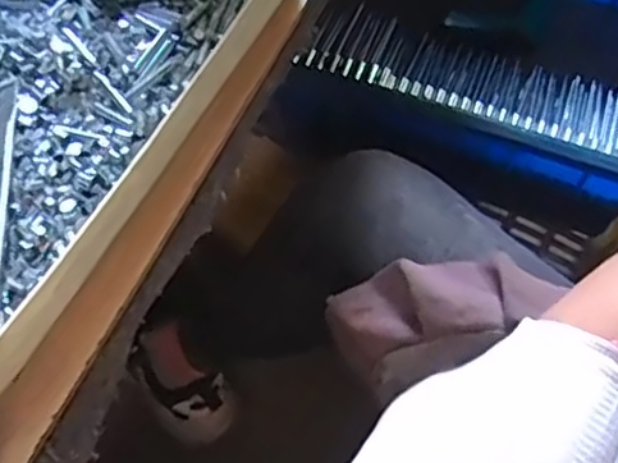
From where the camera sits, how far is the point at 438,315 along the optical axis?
1.603 feet

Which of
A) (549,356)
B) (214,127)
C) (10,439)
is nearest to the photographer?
(549,356)

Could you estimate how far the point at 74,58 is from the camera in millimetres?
369

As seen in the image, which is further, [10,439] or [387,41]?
[387,41]

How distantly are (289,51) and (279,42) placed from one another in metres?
0.01

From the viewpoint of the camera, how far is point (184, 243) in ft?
1.22

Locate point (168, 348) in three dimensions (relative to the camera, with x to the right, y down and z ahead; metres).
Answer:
(-0.155, 0.128, 0.849)

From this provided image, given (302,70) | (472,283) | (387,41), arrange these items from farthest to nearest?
(387,41), (302,70), (472,283)

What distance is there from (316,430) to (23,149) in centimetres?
60.9

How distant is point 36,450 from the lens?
1.032 feet

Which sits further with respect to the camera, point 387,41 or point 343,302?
point 387,41

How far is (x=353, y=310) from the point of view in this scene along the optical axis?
53.0 cm

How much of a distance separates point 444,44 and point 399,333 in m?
0.40

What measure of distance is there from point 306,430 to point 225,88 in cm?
57.4

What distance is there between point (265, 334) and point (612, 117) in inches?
17.42

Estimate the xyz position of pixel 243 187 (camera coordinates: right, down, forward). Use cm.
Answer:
(-7.1, -4.9, 83.1)

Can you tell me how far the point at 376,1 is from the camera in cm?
84.0

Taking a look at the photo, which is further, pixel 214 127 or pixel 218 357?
pixel 218 357

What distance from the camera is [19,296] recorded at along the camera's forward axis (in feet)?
1.00

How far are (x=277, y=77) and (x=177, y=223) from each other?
0.11 meters

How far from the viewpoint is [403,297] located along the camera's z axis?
1.660 feet

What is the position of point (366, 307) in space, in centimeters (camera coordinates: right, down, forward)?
(4.0, 5.2, 52.5)

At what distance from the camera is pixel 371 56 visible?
73.8 cm
